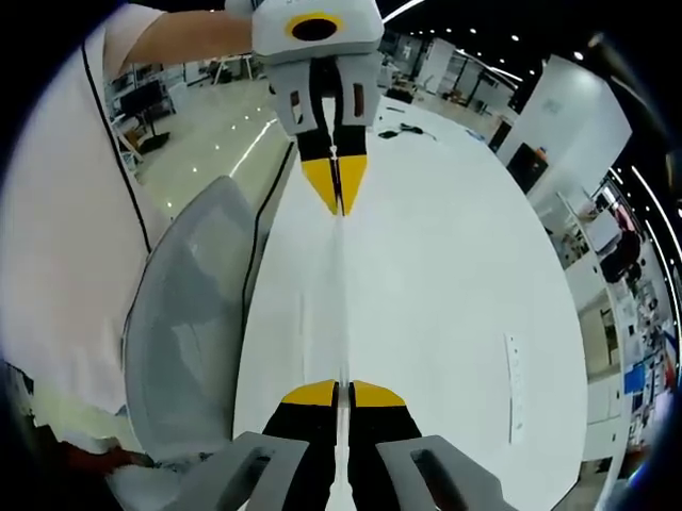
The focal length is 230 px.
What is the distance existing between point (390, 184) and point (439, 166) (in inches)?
12.79

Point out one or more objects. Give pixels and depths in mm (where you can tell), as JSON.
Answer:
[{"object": "table", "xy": [458, 277], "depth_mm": 493}, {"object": "bag", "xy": [341, 303]}]

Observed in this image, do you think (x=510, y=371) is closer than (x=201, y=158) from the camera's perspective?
Yes

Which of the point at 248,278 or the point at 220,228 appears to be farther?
the point at 248,278

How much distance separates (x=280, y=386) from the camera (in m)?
0.315

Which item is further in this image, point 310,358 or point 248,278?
point 248,278

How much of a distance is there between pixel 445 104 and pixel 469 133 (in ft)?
15.213

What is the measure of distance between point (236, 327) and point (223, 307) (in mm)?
43

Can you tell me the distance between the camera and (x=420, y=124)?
1011mm

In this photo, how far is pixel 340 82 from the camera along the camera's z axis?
0.386 feet

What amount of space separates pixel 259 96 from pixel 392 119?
358.9 cm

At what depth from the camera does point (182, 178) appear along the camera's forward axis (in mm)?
1655

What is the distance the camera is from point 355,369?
0.352m

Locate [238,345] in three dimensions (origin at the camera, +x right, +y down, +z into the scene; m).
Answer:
(-0.181, 0.125, 0.349)

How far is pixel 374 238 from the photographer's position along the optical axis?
0.497 metres

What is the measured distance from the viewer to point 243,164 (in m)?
1.892

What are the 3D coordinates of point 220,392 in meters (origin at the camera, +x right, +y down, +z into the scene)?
(-0.189, 0.183, 0.277)

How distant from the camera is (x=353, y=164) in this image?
0.146 metres
